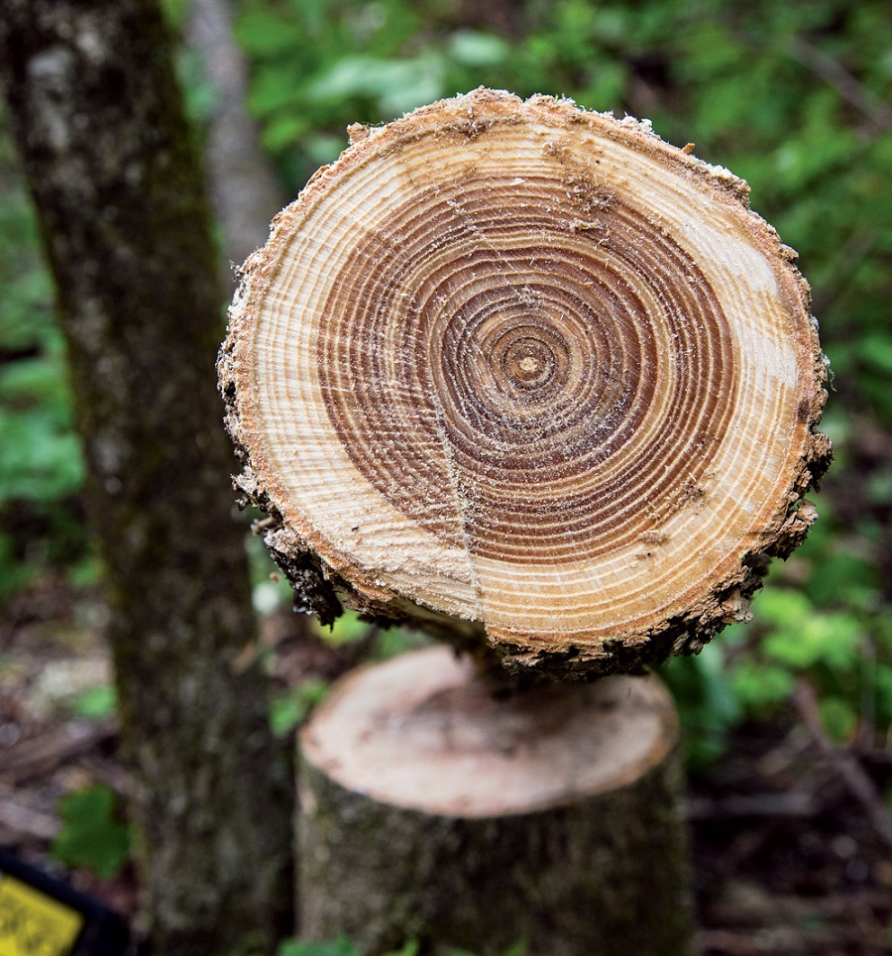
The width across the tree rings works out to 0.190 meters.
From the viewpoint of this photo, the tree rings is 0.391 meters away.
